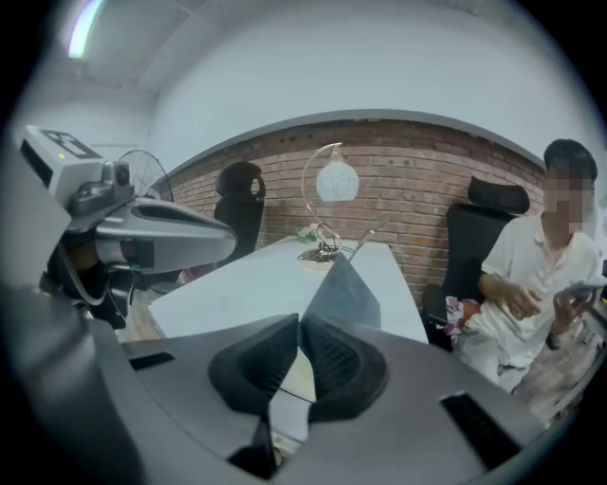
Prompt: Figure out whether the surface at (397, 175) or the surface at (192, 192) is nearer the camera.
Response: That would be the surface at (397, 175).

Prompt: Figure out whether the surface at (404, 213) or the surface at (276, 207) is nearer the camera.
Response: That would be the surface at (404, 213).

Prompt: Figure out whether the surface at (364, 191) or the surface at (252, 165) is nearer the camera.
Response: That would be the surface at (252, 165).

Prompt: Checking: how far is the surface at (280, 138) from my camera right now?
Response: Depth: 0.787 m.

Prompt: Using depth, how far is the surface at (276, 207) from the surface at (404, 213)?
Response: 0.775 m

